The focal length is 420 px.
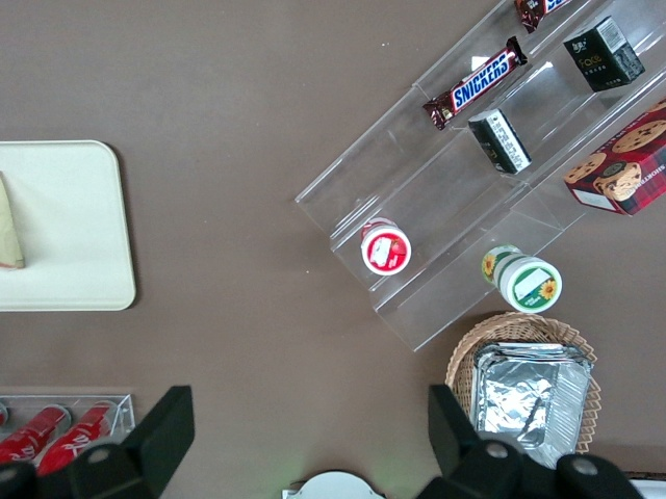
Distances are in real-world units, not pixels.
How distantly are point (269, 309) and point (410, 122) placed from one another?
344 millimetres

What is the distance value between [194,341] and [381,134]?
0.43 metres

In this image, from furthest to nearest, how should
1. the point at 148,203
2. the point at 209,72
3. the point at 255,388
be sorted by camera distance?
the point at 255,388
the point at 148,203
the point at 209,72

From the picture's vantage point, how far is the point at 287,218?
0.60 meters

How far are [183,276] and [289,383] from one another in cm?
23.9

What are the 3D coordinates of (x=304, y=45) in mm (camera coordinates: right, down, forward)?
(-46, -263, 540)

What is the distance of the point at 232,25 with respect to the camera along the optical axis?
1.757 ft

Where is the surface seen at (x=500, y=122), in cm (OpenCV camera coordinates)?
(16.5, -12.8, 42.7)

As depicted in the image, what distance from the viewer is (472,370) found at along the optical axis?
1.983ft

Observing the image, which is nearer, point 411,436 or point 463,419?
point 463,419

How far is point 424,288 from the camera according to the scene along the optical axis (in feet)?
1.95

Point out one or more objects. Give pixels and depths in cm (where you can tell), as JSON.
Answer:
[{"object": "tray", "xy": [73, 224], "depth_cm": 60.8}, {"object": "sandwich", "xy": [8, 239]}]

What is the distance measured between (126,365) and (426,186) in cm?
54.7

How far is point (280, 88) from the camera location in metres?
0.56

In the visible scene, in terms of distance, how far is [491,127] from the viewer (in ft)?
1.41

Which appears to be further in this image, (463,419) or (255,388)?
(255,388)

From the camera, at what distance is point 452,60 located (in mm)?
537

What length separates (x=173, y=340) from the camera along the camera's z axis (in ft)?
2.14
